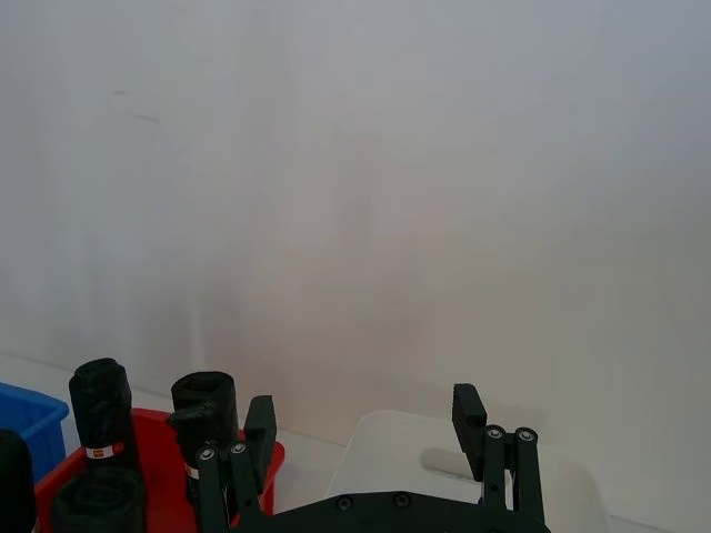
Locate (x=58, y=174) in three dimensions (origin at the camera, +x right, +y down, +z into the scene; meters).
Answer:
(-0.345, -0.108, 0.506)

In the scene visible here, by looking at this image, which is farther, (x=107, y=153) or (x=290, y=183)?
(x=107, y=153)

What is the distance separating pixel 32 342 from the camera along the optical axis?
2.029 ft

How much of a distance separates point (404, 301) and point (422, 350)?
56mm

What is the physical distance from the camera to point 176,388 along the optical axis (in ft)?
1.105

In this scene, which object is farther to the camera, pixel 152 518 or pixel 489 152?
pixel 152 518

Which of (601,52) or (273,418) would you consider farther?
(601,52)

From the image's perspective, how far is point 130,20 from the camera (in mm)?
421

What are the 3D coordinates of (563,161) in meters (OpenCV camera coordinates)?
(0.171, -0.086, 0.354)

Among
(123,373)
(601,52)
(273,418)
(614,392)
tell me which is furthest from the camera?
(614,392)

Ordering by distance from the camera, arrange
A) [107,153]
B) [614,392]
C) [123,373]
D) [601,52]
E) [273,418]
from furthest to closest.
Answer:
[107,153] → [614,392] → [123,373] → [601,52] → [273,418]

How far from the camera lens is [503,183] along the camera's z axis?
0.373 metres

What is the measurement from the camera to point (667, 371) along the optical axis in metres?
0.384

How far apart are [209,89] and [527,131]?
29.5cm

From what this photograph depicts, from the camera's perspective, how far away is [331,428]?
0.516 metres

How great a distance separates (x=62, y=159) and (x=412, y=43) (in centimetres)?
41.1

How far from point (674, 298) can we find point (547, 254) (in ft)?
0.354

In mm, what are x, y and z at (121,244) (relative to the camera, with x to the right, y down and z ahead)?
(-274, -27, 515)

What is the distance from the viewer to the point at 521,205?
1.229 feet

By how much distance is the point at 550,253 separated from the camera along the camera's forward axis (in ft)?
1.248

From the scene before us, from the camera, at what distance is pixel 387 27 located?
0.360m

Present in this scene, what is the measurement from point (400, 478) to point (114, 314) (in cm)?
40.2

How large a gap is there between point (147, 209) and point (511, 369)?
42.3 centimetres
